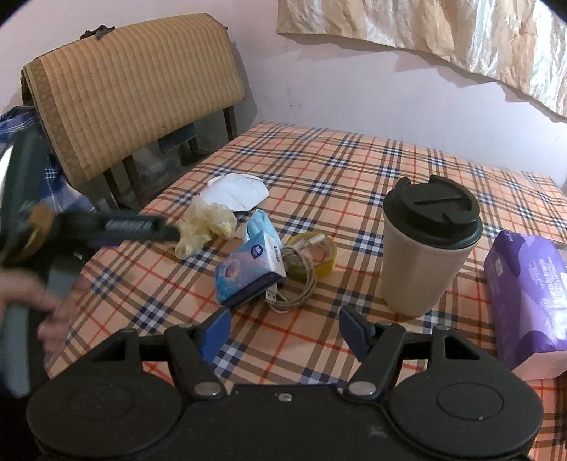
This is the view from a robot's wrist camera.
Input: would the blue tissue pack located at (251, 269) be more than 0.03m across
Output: yes
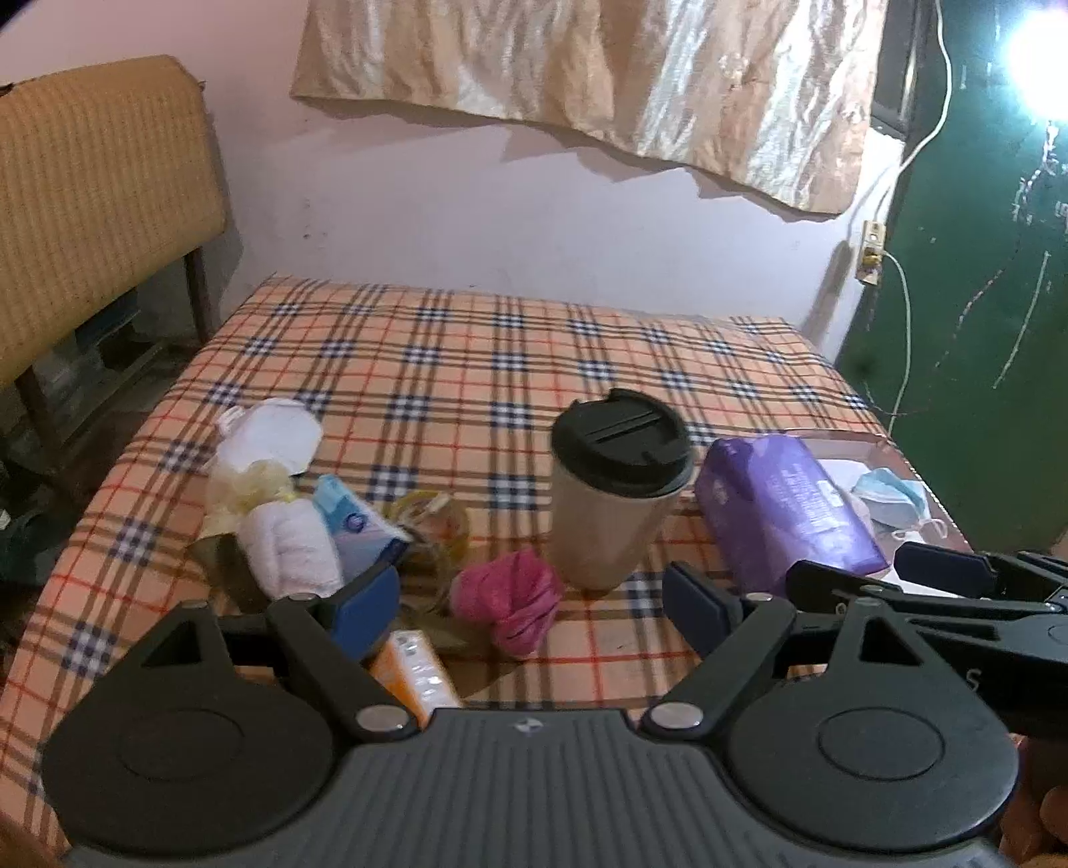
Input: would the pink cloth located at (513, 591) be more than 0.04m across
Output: yes
